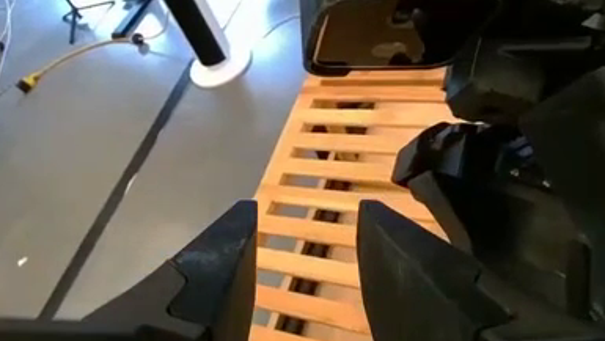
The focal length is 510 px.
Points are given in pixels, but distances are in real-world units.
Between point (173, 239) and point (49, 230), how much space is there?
59.4 cm

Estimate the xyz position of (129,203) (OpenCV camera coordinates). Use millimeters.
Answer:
(-647, 122, 1862)

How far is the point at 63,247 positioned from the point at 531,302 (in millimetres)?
2012

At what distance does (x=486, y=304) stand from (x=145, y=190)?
6.280ft

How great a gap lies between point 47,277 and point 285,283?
5.615 ft

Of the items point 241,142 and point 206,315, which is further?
point 241,142

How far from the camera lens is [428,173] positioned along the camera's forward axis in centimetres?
16.7

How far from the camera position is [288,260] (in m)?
0.353

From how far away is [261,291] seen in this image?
346 mm

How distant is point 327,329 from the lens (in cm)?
32.2

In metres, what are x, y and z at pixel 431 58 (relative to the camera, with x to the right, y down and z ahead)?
(0.034, -0.030, 0.138)

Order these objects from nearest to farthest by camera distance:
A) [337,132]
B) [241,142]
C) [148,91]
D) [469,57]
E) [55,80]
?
1. [469,57]
2. [337,132]
3. [241,142]
4. [148,91]
5. [55,80]

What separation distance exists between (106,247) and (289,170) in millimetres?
1558

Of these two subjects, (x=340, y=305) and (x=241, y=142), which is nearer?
(x=340, y=305)

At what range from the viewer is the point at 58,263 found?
5.890 ft

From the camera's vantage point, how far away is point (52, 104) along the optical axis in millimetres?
2431

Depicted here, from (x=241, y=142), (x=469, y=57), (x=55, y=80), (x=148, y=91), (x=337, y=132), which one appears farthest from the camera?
(x=55, y=80)

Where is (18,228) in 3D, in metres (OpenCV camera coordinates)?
(-1.146, 0.235, 1.973)

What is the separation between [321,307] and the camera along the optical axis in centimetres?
32.6

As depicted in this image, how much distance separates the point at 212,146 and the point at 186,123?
0.701 ft

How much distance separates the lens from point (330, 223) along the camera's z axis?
360 mm

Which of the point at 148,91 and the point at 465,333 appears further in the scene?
the point at 148,91

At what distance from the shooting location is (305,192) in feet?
1.254
